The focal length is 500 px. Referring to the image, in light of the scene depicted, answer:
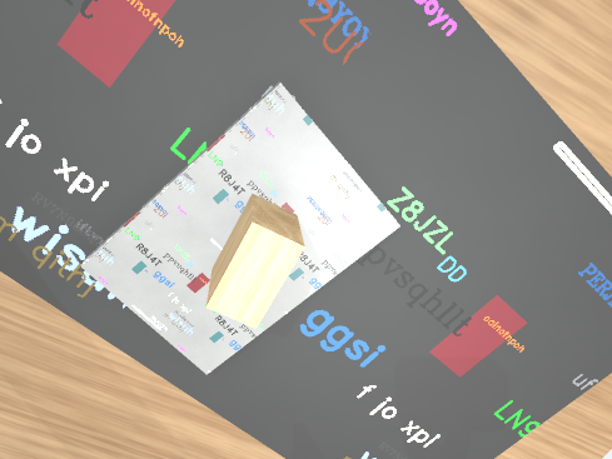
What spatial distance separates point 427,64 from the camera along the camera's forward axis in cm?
31.9

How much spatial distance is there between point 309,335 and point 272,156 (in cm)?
14.8

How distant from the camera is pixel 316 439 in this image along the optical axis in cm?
42.8

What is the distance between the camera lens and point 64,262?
343mm

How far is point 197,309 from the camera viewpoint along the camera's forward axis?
0.355 metres

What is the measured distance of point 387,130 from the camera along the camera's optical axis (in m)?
0.332

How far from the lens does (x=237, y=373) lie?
39.4cm

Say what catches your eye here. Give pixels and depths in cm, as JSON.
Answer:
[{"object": "book", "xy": [209, 206], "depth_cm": 32.6}, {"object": "block", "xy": [254, 262], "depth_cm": 28.7}]

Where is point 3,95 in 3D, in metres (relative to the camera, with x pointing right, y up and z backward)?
(-0.189, 0.084, -0.297)

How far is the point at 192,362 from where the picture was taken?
371 millimetres

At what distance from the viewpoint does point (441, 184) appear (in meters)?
0.351

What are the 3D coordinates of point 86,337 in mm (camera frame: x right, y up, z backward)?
(-168, -83, -370)

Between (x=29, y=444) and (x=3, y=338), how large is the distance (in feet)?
0.351
